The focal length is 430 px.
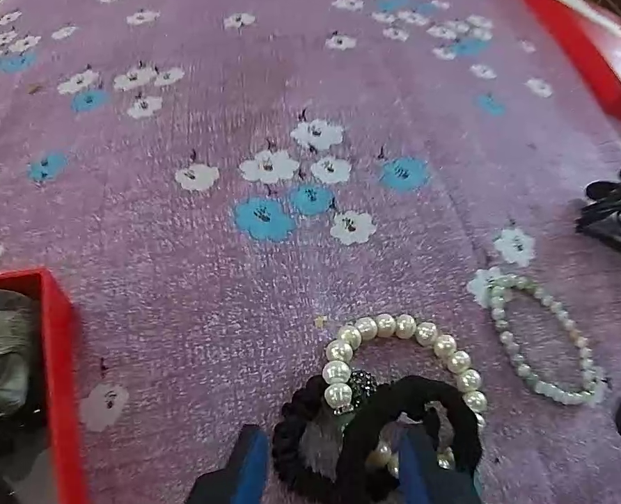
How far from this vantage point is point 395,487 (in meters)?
0.135

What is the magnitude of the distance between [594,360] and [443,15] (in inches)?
12.44

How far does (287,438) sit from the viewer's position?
0.450 ft

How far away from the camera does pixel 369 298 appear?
17.7 cm

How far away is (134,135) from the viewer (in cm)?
21.3

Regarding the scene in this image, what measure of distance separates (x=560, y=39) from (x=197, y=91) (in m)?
0.373

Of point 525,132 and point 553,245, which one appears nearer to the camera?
point 553,245

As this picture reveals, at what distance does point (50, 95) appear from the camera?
0.229 meters

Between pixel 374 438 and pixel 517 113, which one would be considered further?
pixel 517 113

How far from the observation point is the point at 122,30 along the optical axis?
0.273 m

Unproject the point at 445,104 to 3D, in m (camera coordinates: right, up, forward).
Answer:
(0.085, 0.098, 0.257)

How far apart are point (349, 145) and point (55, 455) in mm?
195

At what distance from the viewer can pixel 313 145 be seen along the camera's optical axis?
0.220 m

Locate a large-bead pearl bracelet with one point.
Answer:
(406, 342)

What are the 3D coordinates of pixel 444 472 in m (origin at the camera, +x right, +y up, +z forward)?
(0.030, -0.049, 0.084)

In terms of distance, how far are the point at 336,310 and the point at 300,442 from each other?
0.056 m

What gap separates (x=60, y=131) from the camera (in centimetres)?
21.2

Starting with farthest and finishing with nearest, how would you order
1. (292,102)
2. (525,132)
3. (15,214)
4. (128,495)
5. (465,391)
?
(525,132) → (292,102) → (15,214) → (465,391) → (128,495)

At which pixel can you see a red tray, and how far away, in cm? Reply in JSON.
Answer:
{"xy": [61, 390], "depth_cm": 12.5}
